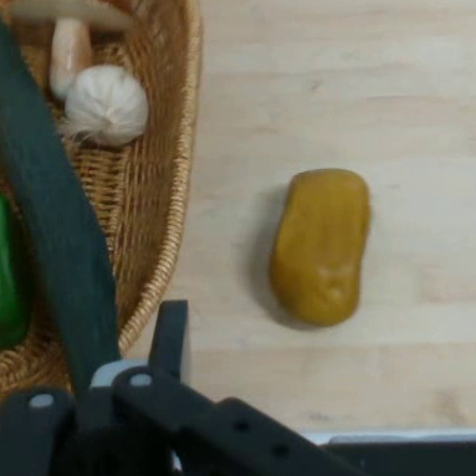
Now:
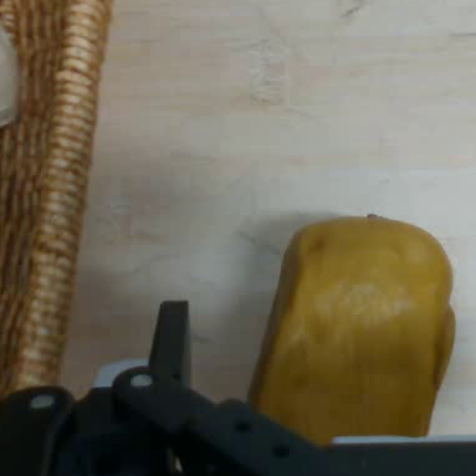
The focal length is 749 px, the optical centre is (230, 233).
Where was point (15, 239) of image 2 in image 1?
[142, 193]
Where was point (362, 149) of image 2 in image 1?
[323, 153]
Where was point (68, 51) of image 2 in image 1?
[187, 79]
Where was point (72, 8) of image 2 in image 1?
[188, 62]
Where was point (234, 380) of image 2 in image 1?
[260, 266]
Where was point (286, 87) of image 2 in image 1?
[281, 124]
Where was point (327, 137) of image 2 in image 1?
[304, 147]
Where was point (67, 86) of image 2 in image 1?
[187, 93]
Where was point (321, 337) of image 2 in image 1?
[305, 214]
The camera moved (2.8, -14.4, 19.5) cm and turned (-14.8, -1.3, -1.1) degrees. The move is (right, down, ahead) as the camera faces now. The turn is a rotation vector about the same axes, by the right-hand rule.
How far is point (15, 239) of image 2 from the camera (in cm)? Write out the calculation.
In image 1: (142, 193)
Lens distortion: small
Corrected for the turn = (142, 193) rotated by (14.8, 1.3, 1.1) degrees = (158, -10)
Disparity in y = -10 - 239 = -249 px
Pixels from centre = -10 - 233 = -243 px
Depth = (focal length · move down - pixels from centre · move ahead) / disparity = (749 · (-14.4) - (-243) · 19.5) / (-249) = (-10785.6 - (-4738.5)) / (-249) = -6047.1 / (-249) = 24.3 cm
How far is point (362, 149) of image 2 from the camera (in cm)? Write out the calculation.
In image 1: (323, 153)
Lens distortion: small
Corrected for the turn = (323, 153) rotated by (14.8, 1.3, 1.1) degrees = (351, -51)
Disparity in y = -51 - 149 = -200 px
Pixels from centre = -51 - 233 = -284 px
Depth = (focal length · move down - pixels from centre · move ahead) / disparity = (749 · (-14.4) - (-284) · 19.5) / (-200) = (-10785.6 - (-5538)) / (-200) = -5247.6 / (-200) = 26.2 cm
